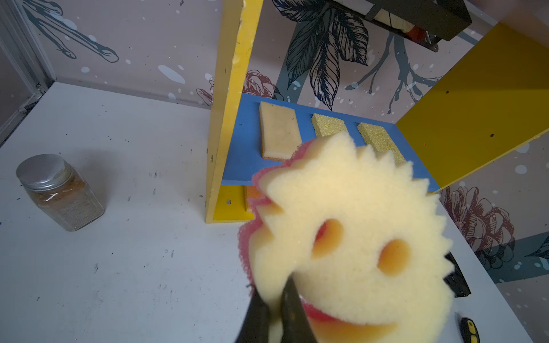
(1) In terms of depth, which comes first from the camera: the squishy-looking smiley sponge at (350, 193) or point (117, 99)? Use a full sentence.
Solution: Looking at the squishy-looking smiley sponge at (350, 193) and point (117, 99), the camera sits closer to the squishy-looking smiley sponge at (350, 193).
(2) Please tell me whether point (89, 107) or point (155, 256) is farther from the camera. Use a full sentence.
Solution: Of point (89, 107) and point (155, 256), the one with the larger depth is point (89, 107).
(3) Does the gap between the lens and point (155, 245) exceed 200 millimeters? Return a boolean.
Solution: true
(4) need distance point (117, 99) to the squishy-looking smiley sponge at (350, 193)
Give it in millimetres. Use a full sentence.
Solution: Measured in 3D, the distance from point (117, 99) to the squishy-looking smiley sponge at (350, 193) is 577 millimeters.
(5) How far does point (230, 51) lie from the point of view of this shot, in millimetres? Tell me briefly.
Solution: Looking through the camera, point (230, 51) is about 161 millimeters away.
